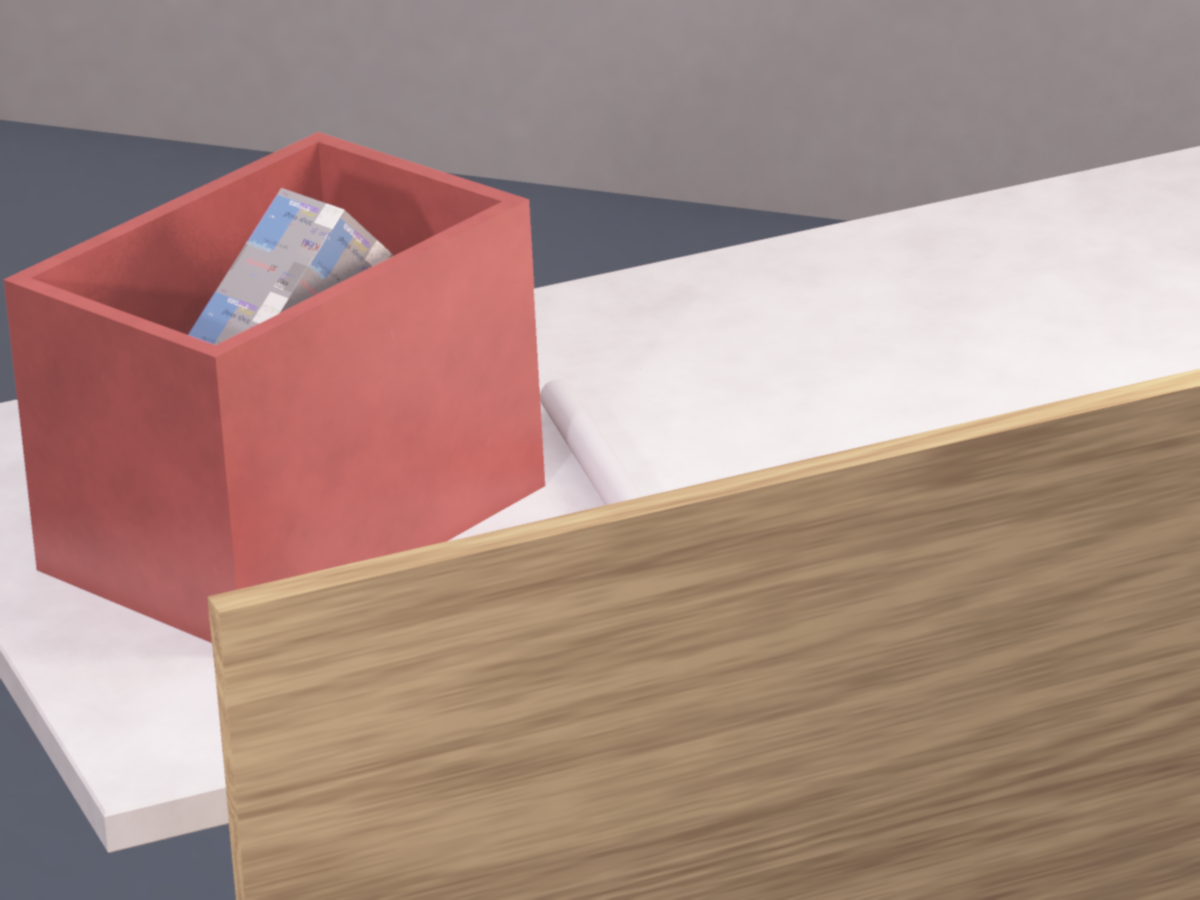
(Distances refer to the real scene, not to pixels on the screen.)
Operator: how far away is the spot at (493, 343) from the spot at (201, 456)
Robot: 0.26 meters
Operator: Length of the straight line joining the spot at (1132, 386) and the spot at (204, 474)?
Robot: 0.68 meters
Operator: depth from camera for the spot at (135, 543)
Robot: 3.30 meters
Operator: In this photo, does the spot at (204, 474) lie less than 1 meter from the point the shot was taken from? True or false?
Robot: false
Operator: I'm trying to tell which is farther from the camera, the spot at (315, 258) or the spot at (1132, 386).
Robot: the spot at (315, 258)
